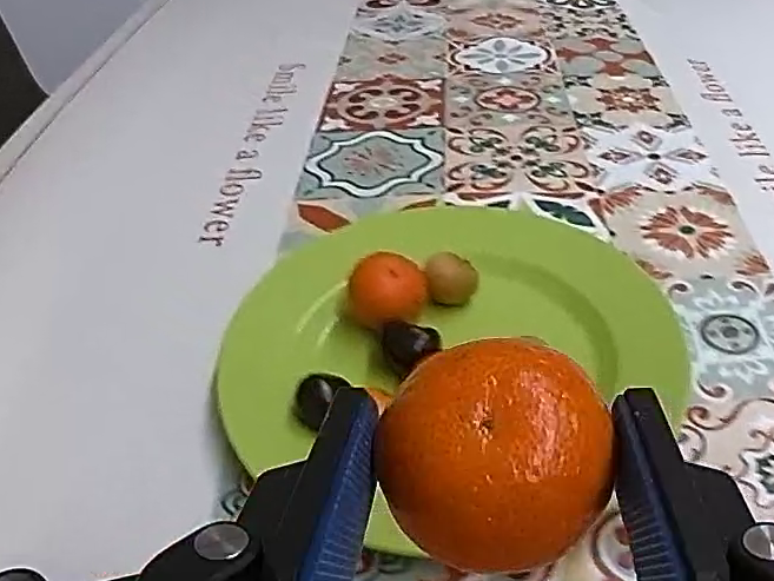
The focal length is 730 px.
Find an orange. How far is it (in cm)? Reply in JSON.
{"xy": [498, 434], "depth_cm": 10.4}
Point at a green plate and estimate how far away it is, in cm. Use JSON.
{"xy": [557, 285], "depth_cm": 38.0}
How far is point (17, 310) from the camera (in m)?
0.368
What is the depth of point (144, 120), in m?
0.559
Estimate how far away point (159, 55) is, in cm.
67.8
